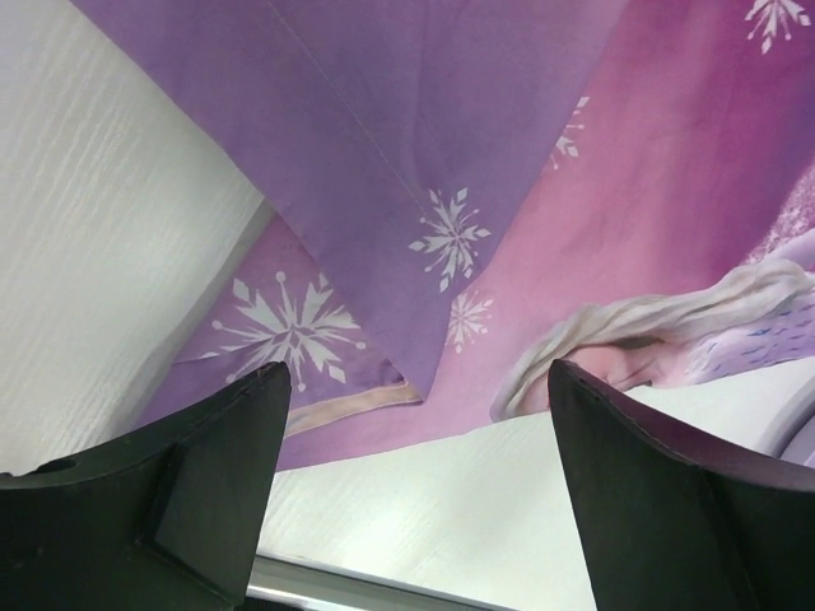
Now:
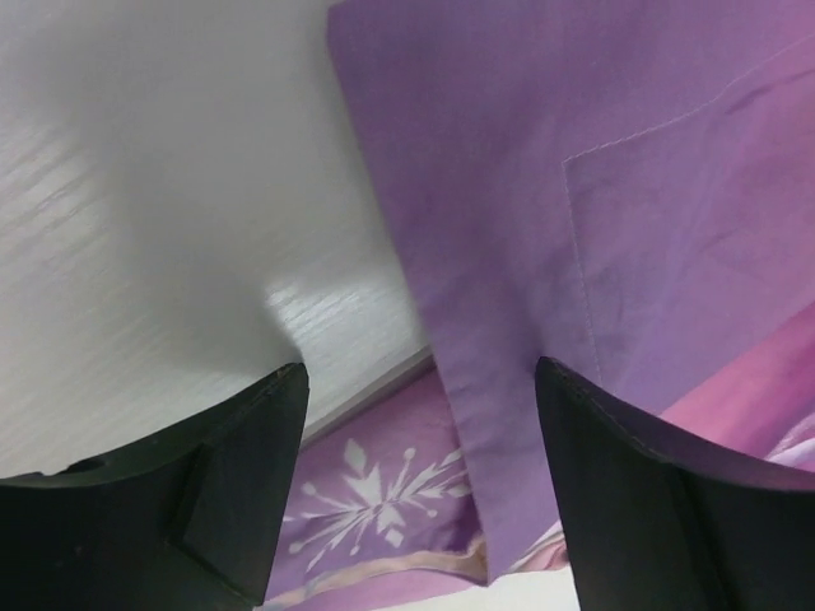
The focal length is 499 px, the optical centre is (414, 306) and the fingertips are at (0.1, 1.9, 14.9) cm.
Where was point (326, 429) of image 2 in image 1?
[217, 279]
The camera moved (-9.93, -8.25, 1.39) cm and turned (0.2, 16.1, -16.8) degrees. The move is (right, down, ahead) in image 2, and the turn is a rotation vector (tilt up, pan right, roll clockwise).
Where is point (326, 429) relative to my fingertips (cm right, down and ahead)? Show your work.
In image 1: (217, 279)
Lens distortion: small
Corrected for the turn = (217, 279) rotated by (-0.2, -16.1, 16.8) degrees = (52, 188)
Parallax in x = 52 - 326 = -274 px
Pixels from centre = 52 - 414 = -362 px
Depth = (focal length × move right - pixels from centre × move ahead) / parallax = (499 × (-9.93) - (-362) × 1.39) / (-274) = (-4955.07 - (-503.18)) / (-274) = -4451.89 / (-274) = 16.2 cm
Right of the camera = (x - centre x) × depth / focal length = (326 - 414) × 16.2 / 499 = -2.9 cm
Down from the camera = (y - centre y) × depth / focal length = (429 - 306) × 16.2 / 499 = 4.0 cm
From the fingertips = (right, down, depth) - fingertips = (-2.9, 4.0, 16.2) - (0.1, 1.9, 14.9) = (-3.0, 2.1, 1.3) cm
Would the fingertips close on that exact spot? no
